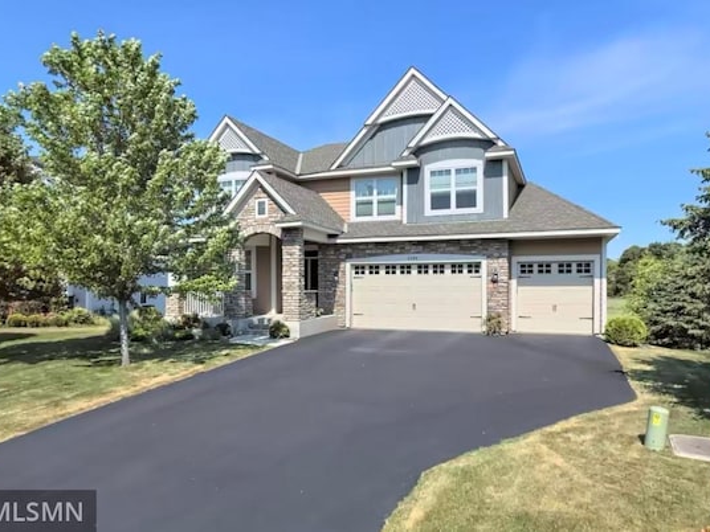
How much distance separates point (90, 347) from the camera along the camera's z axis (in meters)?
14.9

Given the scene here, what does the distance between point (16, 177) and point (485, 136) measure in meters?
15.3

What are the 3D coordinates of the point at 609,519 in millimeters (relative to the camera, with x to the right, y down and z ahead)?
(2383, 2366, 4071)

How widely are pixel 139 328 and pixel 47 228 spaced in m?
4.78

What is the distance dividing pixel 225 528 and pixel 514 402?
546cm

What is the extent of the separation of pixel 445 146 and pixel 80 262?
41.5 ft

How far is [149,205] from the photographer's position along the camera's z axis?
35.6 feet

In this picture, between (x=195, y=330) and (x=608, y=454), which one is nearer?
(x=608, y=454)

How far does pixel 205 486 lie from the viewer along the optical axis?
490cm

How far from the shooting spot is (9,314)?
74.3ft

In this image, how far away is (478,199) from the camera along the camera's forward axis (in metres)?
16.7

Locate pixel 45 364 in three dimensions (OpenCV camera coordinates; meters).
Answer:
(-8.16, 2.60, 11.86)

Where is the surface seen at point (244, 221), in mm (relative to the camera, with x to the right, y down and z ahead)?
(-4135, -1673, 16672)

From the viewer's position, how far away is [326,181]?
63.8 ft

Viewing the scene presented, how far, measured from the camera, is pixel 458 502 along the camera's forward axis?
4.42m

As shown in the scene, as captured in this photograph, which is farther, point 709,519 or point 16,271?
point 16,271

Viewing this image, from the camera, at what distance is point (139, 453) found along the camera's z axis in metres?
5.79

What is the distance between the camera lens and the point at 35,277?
38.2 ft

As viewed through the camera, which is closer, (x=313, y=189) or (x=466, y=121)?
(x=466, y=121)

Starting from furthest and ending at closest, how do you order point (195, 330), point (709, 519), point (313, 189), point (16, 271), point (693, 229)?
point (313, 189), point (195, 330), point (16, 271), point (693, 229), point (709, 519)

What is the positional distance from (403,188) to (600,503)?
14.6 meters

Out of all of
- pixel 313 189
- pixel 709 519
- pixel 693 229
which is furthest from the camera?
pixel 313 189

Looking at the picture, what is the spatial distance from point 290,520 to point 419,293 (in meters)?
13.2
